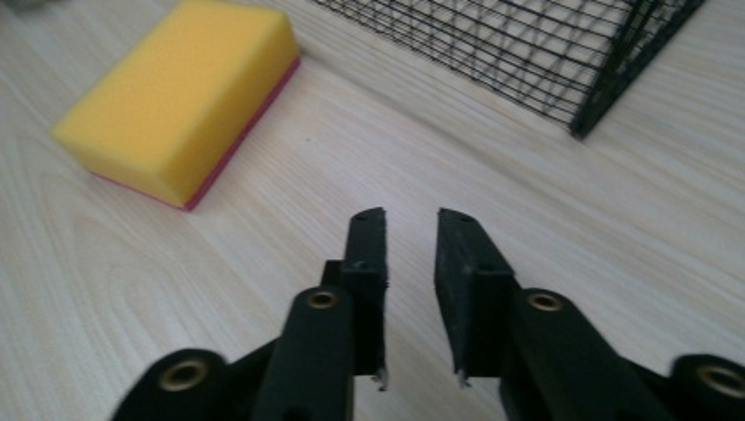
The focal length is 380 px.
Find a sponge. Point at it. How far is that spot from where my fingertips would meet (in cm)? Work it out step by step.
Where the fingertips would meet: at (402, 232), depth ≈ 11.2 cm
Sponge: at (153, 130), depth ≈ 16.5 cm
Ahead = object depth − fingertip depth = 16.5 − 11.2 = 5.3 cm
Right of the fingertips ≈ -10.4 cm
Down from the fingertips ≈ -4.1 cm
Distance = √(ahead² + right² + down²) = √(5.3² + (-10.4)² + (-4.1)²) = 12.4 cm
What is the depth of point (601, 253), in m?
0.145
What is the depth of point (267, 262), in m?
0.161
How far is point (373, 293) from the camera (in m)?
0.073
